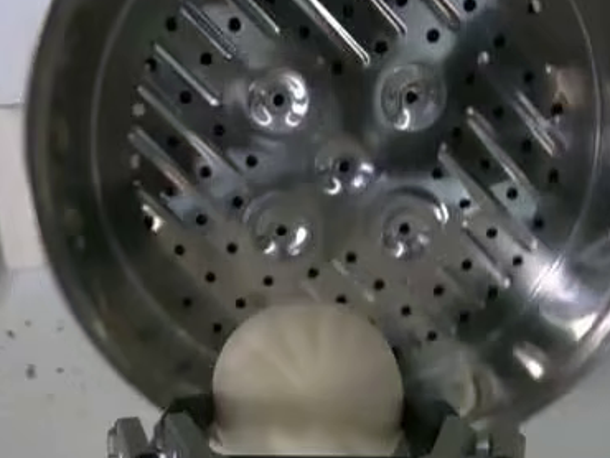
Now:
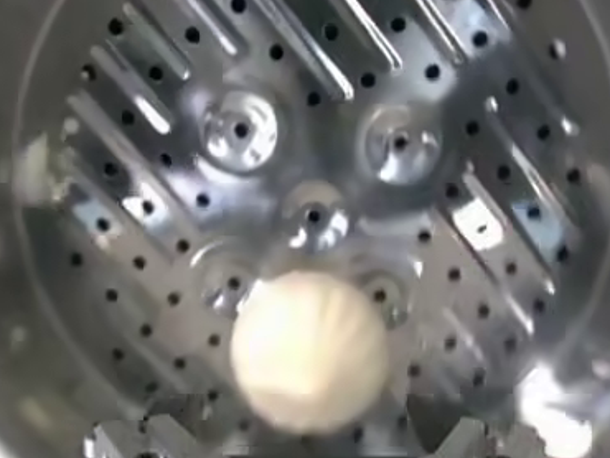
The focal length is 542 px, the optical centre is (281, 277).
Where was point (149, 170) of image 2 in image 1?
[204, 140]
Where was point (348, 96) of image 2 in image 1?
[365, 62]
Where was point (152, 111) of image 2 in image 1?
[205, 89]
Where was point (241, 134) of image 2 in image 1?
[279, 103]
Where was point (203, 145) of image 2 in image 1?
[248, 115]
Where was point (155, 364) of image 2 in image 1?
[220, 307]
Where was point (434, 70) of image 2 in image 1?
[434, 33]
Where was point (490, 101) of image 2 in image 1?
[482, 55]
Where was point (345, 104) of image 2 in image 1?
[363, 69]
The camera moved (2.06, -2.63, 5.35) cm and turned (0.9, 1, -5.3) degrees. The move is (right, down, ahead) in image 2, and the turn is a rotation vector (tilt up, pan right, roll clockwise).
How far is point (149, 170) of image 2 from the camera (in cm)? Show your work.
Same point in image 1: (204, 140)
Lens distortion: small
Without the rotation = (204, 140) rotated by (-0.9, -1, 5.3) degrees = (207, 142)
Disparity in x = 207 − 149 = 58 px
Pixels from centre = 207 − 281 = -74 px
Depth = (focal length × move right − pixels from centre × move ahead) / disparity = (542 × 2.06 − (-74) × 5.35) / 58 = (1116.52 − (-395.9)) / 58 = 1512.42 / 58 = 26.1 cm
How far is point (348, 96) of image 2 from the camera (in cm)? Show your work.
Same point in image 1: (365, 62)
Lens distortion: small
Without the rotation = (365, 62) rotated by (-0.9, -1, 5.3) degrees = (374, 81)
Disparity in x = 374 − 348 = 26 px
Pixels from centre = 374 − 281 = 93 px
Depth = (focal length × move right − pixels from centre × move ahead) / disparity = (542 × 2.06 − 93 × 5.35) / 26 = (1116.52 − 497.55) / 26 = 618.97 / 26 = 23.8 cm
